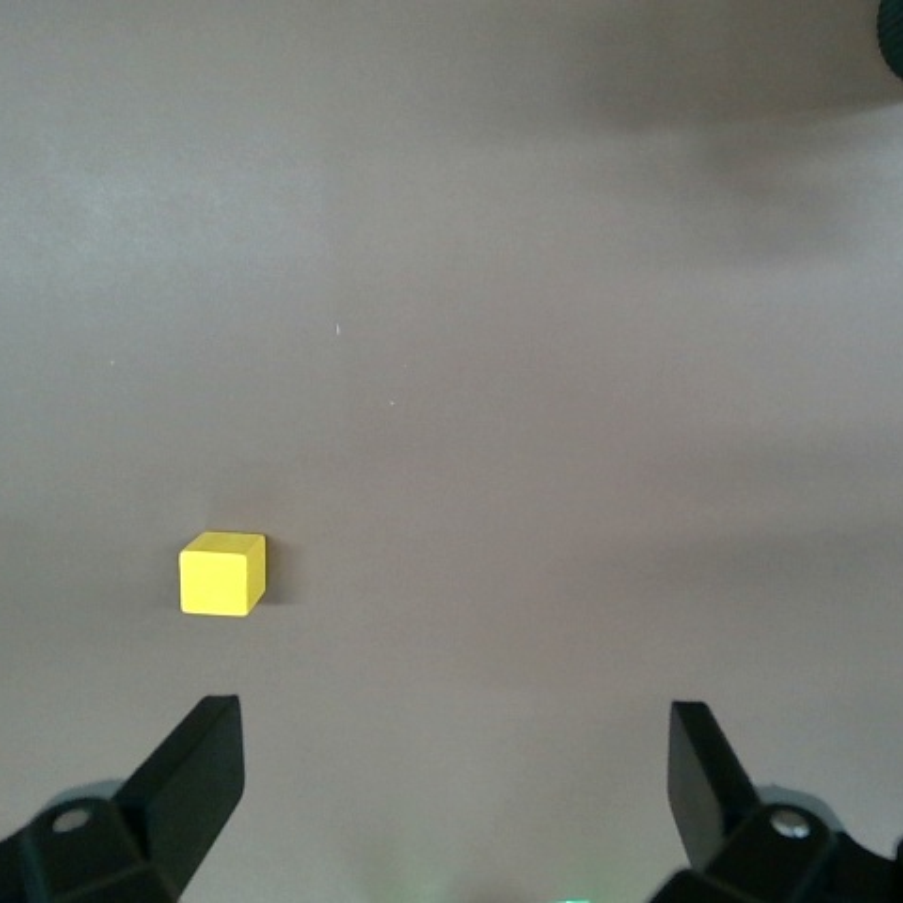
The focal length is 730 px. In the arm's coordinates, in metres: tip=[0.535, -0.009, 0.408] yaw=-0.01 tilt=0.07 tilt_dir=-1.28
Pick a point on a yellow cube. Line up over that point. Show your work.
Yellow cube: at (224, 565)
Spot straight below the gripper: (480, 436)
Error right in the image ≈ -0.187 m
Error up in the image ≈ -0.084 m
Image right, in the arm's axes = (cos(yaw), sin(yaw)) = (cos(-0.01), sin(-0.01)) = (1.000, -0.010)
Image up, in the arm's axes = (-sin(yaw), cos(yaw)) = (0.010, 1.000)
Move = error right * image right + error up * image up = -0.187 * (1.000, -0.010) + (-0.084) * (0.010, 1.000) = (-0.188, -0.082) m
New position = tip + move = (0.535, -0.009) + (-0.188, -0.082) = (0.347, -0.091) m
Length of the move = sqrt((-0.188)^2 + (-0.082)^2) = 0.205 m
Lined up before the move (within 0.02 m)? 0.205 >= 0.02, so no
